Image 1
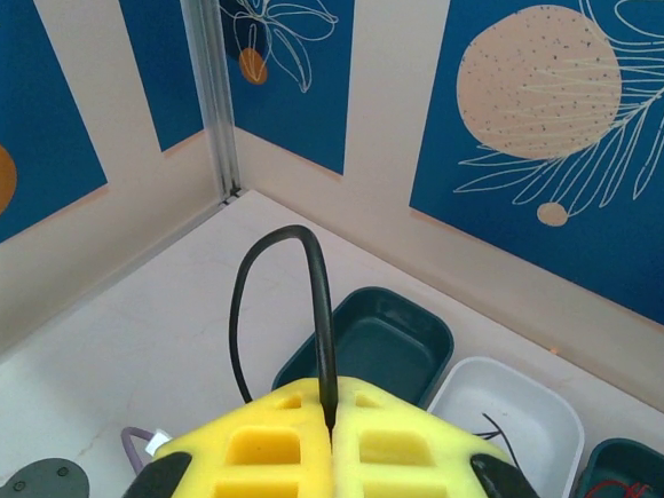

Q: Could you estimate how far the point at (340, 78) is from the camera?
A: roughly 25 inches
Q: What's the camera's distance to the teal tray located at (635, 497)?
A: roughly 21 inches
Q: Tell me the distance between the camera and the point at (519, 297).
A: roughly 26 inches
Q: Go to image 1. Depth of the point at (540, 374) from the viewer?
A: roughly 25 inches
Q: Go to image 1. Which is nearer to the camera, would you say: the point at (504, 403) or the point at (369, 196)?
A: the point at (504, 403)
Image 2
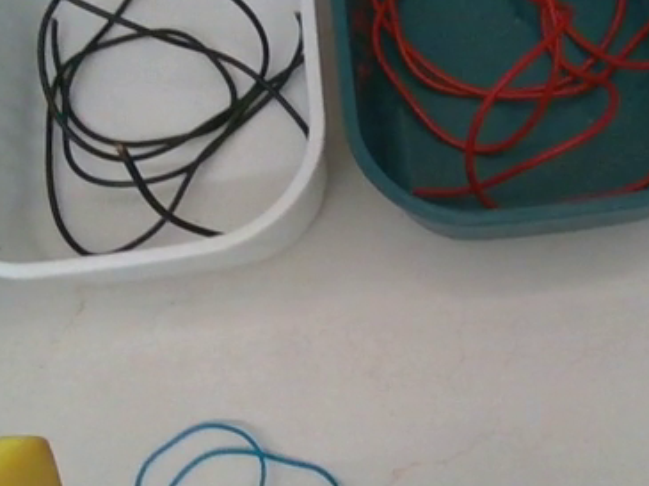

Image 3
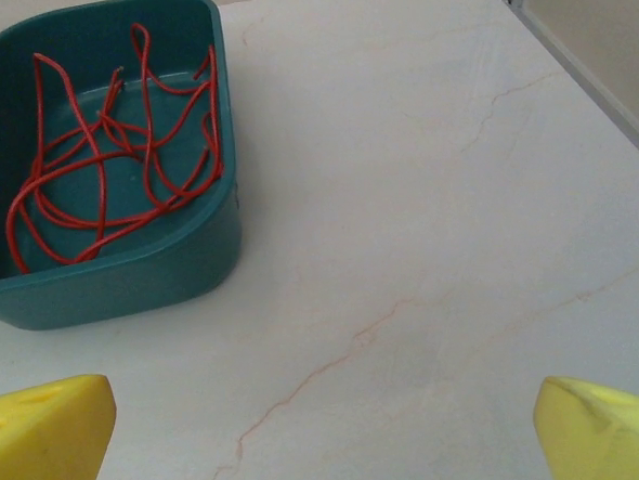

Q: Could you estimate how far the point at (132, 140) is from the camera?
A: roughly 12 inches
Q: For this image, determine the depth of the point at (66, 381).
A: roughly 3 inches
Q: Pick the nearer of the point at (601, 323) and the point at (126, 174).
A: the point at (601, 323)
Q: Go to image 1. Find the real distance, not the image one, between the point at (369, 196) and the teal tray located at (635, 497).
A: roughly 20 inches
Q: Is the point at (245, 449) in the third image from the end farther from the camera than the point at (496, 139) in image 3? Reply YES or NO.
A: NO
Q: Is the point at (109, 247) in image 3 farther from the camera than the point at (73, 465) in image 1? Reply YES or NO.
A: NO
